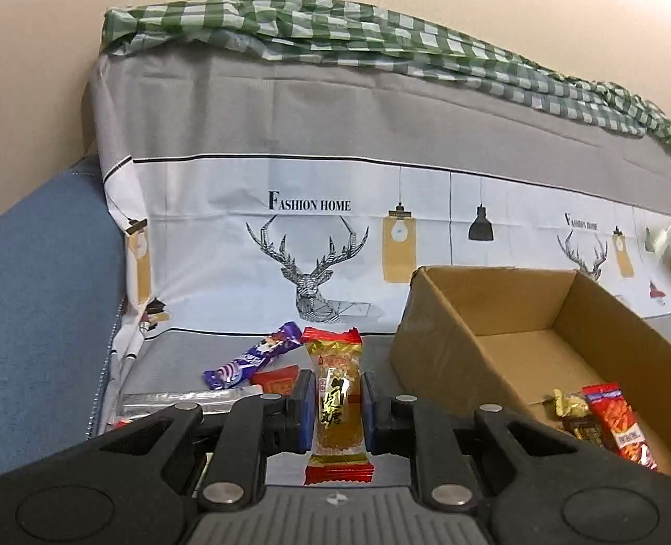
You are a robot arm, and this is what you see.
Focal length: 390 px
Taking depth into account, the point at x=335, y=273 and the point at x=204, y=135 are 29.4 cm apart.
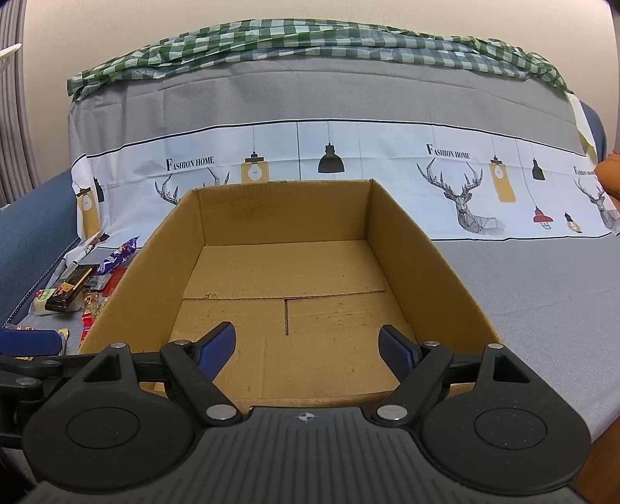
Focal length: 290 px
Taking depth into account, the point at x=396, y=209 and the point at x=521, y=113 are 71.5 cm apart.
